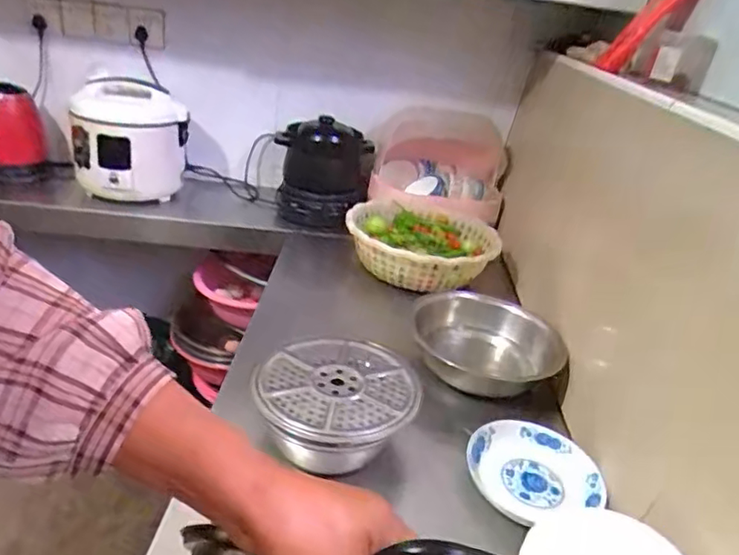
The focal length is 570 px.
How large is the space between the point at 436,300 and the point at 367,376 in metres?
0.31

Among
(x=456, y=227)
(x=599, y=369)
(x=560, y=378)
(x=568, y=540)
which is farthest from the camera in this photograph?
(x=456, y=227)

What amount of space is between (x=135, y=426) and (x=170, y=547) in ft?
1.61

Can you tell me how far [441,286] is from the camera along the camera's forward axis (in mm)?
1163

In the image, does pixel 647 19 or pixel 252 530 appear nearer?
pixel 252 530

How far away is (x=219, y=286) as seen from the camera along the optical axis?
1.47m

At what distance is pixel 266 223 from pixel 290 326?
0.892 ft

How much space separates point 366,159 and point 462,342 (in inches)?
24.19

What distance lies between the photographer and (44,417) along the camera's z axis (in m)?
0.30

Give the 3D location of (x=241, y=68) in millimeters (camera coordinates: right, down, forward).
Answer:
(-333, -545, 1483)

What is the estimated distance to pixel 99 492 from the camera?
141.8 cm

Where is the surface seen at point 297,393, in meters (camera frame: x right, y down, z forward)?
(-0.092, 0.147, 0.722)

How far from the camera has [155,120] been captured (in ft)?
4.60

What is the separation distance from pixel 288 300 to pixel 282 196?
12.04 inches

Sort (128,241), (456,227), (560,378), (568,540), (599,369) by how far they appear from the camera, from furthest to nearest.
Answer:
(128,241), (456,227), (599,369), (560,378), (568,540)

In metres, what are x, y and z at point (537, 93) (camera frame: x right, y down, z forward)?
(0.510, -0.560, 1.726)

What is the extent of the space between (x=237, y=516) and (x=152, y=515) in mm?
1277

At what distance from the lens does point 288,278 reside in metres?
1.43

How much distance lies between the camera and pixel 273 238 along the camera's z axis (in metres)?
1.39

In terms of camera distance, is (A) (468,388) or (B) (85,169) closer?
(A) (468,388)

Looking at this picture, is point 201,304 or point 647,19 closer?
point 647,19

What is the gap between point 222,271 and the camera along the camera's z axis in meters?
1.46

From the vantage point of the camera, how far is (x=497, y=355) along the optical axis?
1.02 meters
